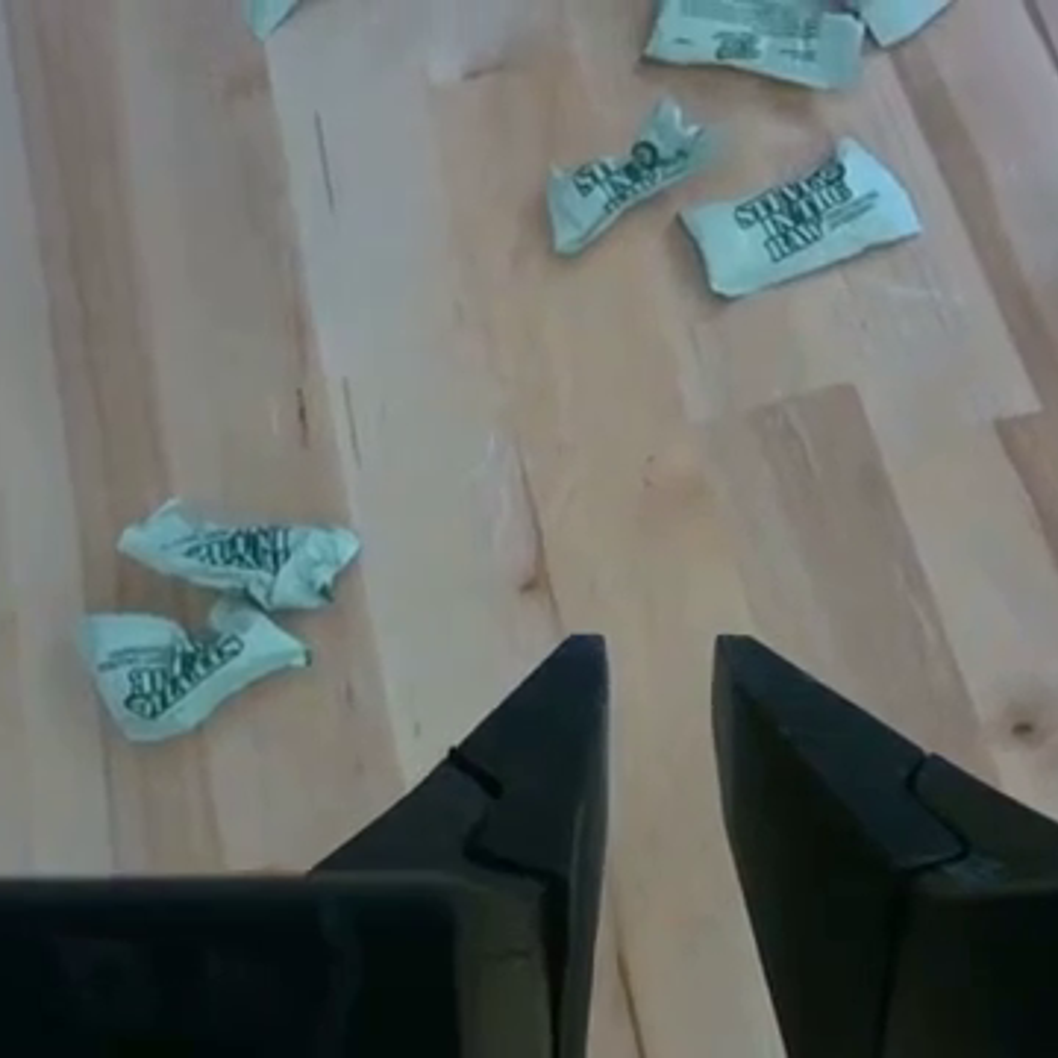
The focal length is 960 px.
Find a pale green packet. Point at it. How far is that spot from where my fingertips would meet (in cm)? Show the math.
Where the fingertips would meet: pixel (680, 687), depth ≈ 10.9 cm
Pale green packet: pixel (792, 230), depth ≈ 25.3 cm
Ahead = object depth − fingertip depth = 25.3 − 10.9 = 14.4 cm
Right of the fingertips ≈ 4.4 cm
Down from the fingertips ≈ -9.6 cm
Total distance = √(ahead² + right² + down²) = √(14.4² + 4.4² + (-9.6)²) = 17.9 cm
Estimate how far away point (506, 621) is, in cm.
23.3
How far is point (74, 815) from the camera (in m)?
0.23
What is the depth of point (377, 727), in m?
0.23
